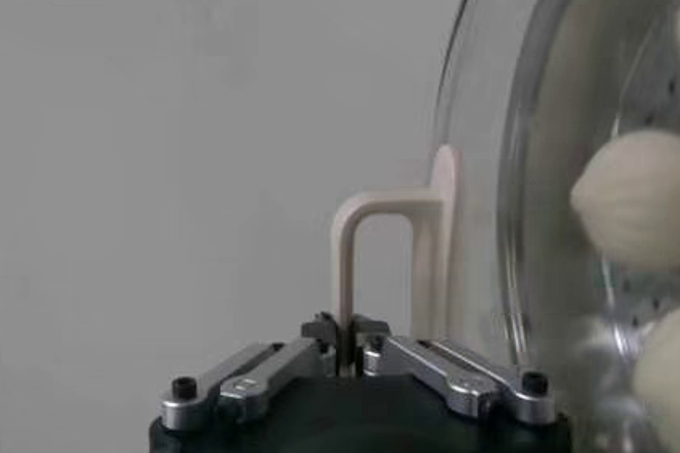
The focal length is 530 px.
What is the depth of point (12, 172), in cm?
52.8
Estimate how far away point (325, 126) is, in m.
0.524
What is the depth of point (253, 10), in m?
0.513
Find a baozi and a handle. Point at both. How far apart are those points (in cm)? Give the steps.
Baozi: pixel (645, 199), depth ≈ 26.8 cm
Handle: pixel (378, 248), depth ≈ 53.7 cm
Offset in the image plane ≈ 11.5 cm
Depth offset = 53.7 - 26.8 = 26.9 cm
Straight-line distance = √(offset in the image plane² + depth offset²) = √(11.5² + 26.9²) = 29.3 cm
